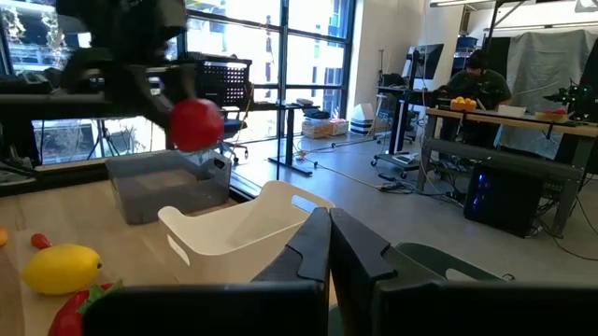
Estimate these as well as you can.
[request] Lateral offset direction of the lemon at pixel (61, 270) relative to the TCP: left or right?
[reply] left
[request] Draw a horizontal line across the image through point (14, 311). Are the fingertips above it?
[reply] yes
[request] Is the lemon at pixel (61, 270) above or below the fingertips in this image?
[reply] below
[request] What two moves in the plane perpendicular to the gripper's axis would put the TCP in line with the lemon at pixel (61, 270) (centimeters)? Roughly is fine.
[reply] left 27, down 16
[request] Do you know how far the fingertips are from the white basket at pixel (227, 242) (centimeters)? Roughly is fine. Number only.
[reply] 37
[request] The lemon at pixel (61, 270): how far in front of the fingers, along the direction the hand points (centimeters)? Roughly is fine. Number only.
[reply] 16
